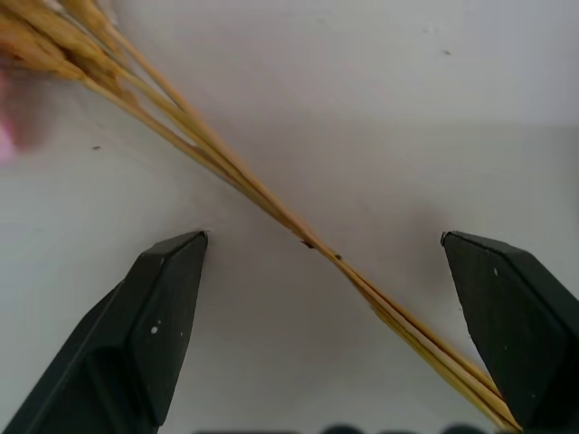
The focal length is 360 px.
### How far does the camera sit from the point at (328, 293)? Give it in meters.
Around 0.106 m.

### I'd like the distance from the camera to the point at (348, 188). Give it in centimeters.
Roughly 11.0 cm.

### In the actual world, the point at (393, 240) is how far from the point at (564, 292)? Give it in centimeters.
The distance is about 4.9 cm.

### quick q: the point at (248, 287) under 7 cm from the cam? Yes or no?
no

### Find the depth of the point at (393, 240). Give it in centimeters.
Close to 10.9 cm.

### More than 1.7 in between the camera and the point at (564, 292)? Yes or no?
yes

